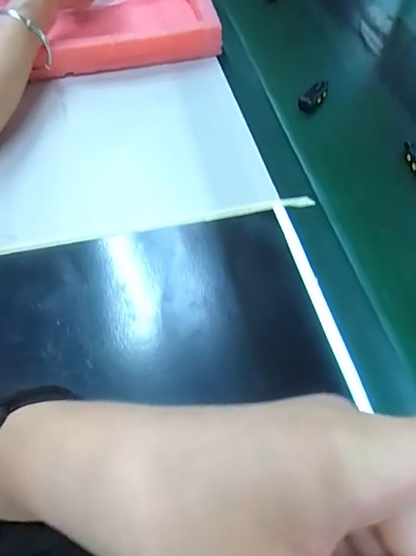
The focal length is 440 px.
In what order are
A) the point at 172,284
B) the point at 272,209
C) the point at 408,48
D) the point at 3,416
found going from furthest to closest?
the point at 408,48, the point at 272,209, the point at 172,284, the point at 3,416

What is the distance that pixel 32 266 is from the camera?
0.364m

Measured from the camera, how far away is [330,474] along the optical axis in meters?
0.096

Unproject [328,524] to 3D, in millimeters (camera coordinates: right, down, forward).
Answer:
(27, 55, 96)

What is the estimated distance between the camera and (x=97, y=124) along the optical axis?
0.457 m

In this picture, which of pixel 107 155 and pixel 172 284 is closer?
pixel 172 284

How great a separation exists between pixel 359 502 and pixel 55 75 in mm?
555

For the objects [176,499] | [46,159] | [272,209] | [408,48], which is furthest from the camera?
[408,48]

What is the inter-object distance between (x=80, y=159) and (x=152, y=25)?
10.82 inches

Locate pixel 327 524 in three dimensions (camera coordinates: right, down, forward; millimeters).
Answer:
(27, 55, 96)

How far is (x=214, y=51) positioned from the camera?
0.548m

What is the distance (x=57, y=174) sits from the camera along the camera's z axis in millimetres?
448

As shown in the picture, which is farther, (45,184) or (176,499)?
(45,184)

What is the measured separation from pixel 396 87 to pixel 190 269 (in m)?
0.863

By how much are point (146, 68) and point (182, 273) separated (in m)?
0.314

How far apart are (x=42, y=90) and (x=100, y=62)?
0.243 ft

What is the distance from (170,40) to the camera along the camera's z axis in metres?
0.518

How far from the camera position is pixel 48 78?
20.61 inches

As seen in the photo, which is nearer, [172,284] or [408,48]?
[172,284]

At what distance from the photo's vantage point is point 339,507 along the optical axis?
0.096m

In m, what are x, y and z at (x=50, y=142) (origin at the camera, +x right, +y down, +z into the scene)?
(-0.159, -0.136, 0.454)

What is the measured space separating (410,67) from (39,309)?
0.947 metres

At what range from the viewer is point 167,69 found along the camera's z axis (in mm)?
532
